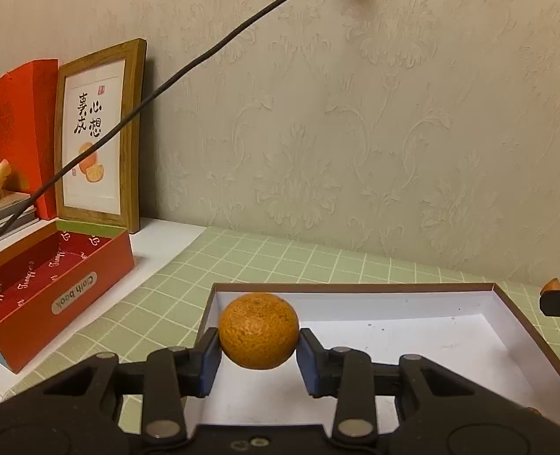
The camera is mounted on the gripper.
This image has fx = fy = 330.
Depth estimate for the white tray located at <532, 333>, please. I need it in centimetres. 24.9 centimetres
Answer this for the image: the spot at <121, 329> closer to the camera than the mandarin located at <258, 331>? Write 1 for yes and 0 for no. 0
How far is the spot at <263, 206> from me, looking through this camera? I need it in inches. 21.3 inches
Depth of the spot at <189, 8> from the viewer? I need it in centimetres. 44.8 centimetres
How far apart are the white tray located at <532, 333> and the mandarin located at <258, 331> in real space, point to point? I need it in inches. 11.9 inches
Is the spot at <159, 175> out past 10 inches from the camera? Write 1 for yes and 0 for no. 1
